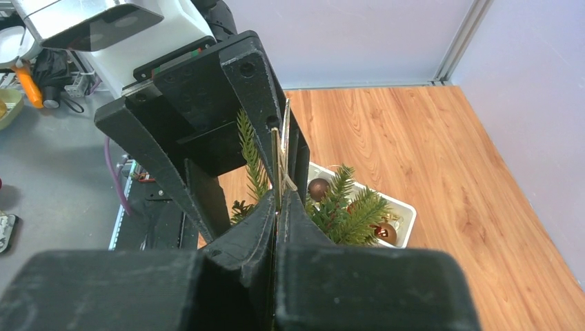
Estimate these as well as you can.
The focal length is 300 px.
Work out whether the spot at x=473, y=95 or the spot at x=130, y=69 is the more distant one. The spot at x=473, y=95.
Please determine how far apart the spot at x=52, y=61 and the spot at x=473, y=95 are. Measure in mm. About 1144 millimeters.
Okay, how far behind the spot at x=101, y=18 does the spot at x=409, y=223 sit? Measure in mm. About 431 millimeters.
Which one is closer to the lens, the spot at x=485, y=161 or the spot at x=205, y=186, in this image? The spot at x=205, y=186.
In three-dimensional space, how far apart are the spot at x=101, y=18 and the spot at x=485, y=161? Measure in mm. About 801 millimeters.
